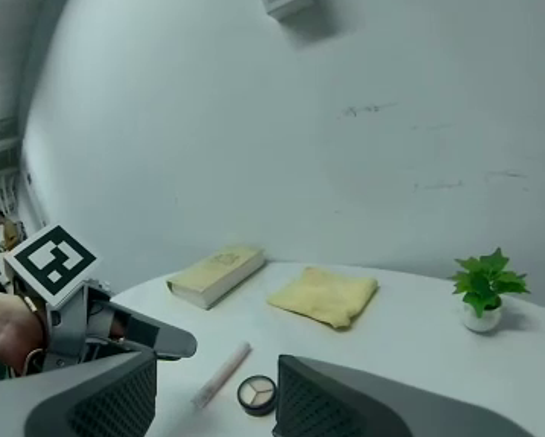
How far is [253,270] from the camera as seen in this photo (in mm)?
577

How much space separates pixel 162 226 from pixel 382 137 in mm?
769

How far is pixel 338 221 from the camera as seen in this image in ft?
1.67

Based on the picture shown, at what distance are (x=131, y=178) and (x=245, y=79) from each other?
0.62 meters

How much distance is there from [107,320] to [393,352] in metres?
0.35

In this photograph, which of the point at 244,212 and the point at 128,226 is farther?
the point at 128,226

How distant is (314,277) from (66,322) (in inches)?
17.52

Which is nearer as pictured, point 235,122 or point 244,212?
point 235,122

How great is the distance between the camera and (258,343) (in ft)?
1.10

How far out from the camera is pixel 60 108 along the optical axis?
98.3 centimetres

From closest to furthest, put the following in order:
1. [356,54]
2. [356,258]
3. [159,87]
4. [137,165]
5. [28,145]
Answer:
[356,54]
[356,258]
[159,87]
[137,165]
[28,145]

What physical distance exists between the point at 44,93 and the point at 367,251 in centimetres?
210.0

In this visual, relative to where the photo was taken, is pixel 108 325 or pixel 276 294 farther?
pixel 276 294

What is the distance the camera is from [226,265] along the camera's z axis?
54.3cm

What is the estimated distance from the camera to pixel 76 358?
0.11 metres

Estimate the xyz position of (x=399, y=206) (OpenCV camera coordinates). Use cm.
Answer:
(25.0, -2.7, 44.3)

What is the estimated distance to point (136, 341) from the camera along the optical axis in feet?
0.52

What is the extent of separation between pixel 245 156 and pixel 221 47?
272 mm

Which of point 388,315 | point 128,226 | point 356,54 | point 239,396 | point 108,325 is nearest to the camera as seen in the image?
point 108,325

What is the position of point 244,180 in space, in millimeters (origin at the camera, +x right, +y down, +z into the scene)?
(-70, -98, 586)

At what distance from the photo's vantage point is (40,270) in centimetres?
11.6

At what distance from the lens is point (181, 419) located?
206mm

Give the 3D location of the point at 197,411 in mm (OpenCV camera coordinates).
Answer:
(-85, 244, 218)
